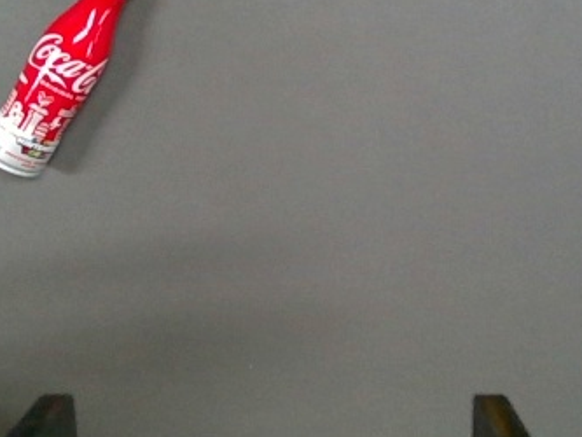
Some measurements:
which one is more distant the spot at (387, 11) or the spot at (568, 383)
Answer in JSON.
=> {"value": "spot at (568, 383)"}
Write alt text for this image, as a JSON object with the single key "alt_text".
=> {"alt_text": "A red and white Coca-Cola bottle at the upper left of a plain grey surface, with two dark gripper tips at the bottom corners."}
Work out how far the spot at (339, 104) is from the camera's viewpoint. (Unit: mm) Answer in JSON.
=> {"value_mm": 569}
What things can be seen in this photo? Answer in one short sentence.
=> A red Coca-Cola bottle lies on a plain grey surface, with two dark gripper tips at the bottom edge.
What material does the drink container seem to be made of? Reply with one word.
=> Aluminium
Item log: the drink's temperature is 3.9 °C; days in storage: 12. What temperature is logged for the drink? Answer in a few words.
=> 3.9 °C
